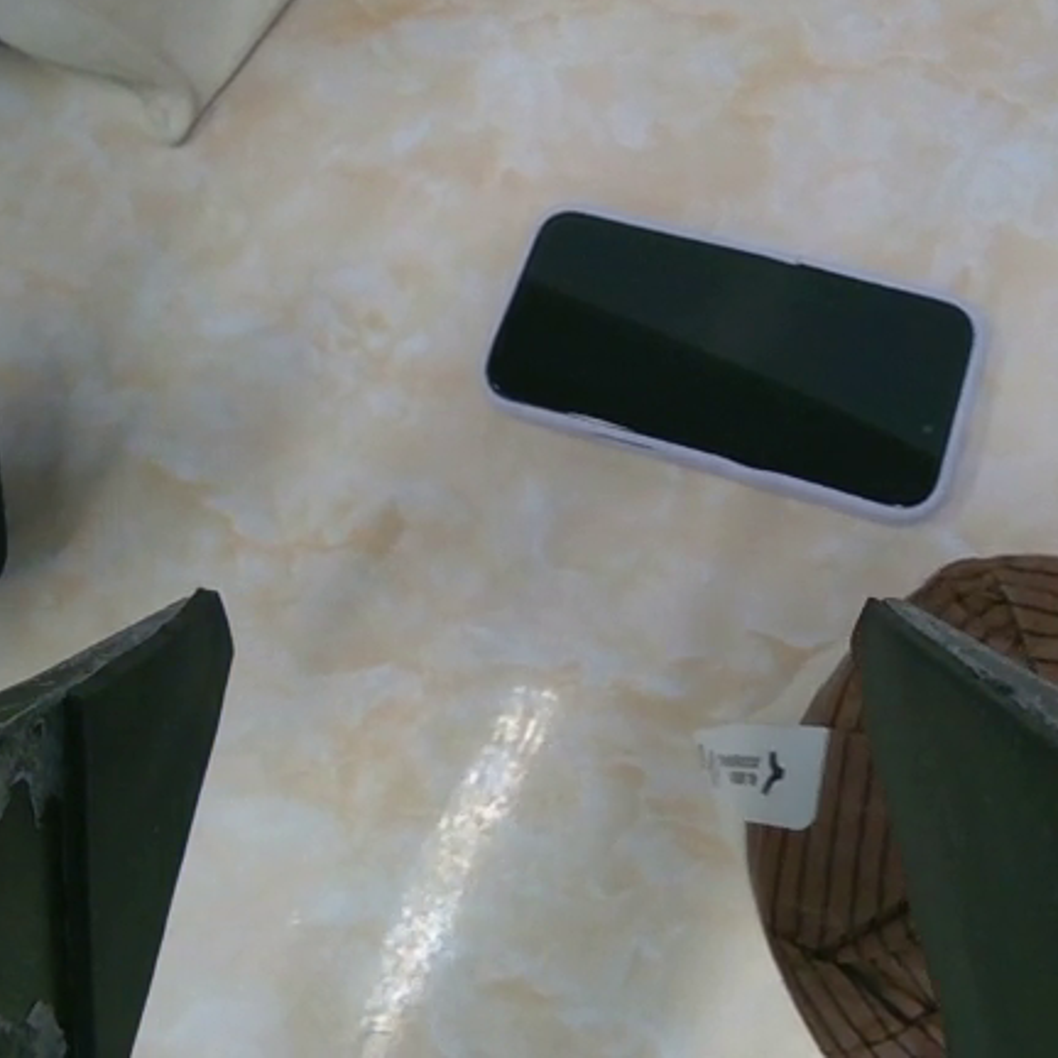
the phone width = 73 mm
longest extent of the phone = 149 mm
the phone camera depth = 335 mm
